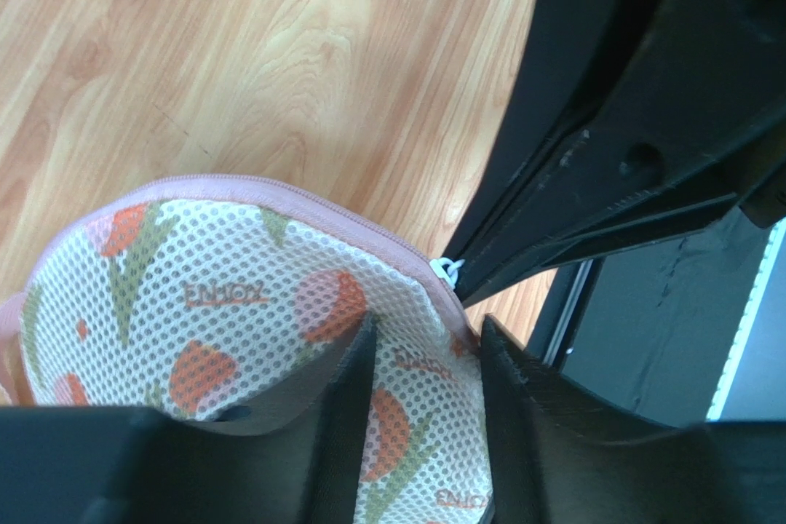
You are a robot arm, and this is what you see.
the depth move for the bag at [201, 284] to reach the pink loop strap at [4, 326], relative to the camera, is farther
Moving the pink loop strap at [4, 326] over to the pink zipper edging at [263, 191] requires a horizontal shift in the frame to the right.
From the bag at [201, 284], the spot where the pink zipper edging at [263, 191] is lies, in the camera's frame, 1.7 cm to the right, 2.8 cm up and 0.4 cm forward.
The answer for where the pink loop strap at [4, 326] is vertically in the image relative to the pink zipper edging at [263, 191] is down.
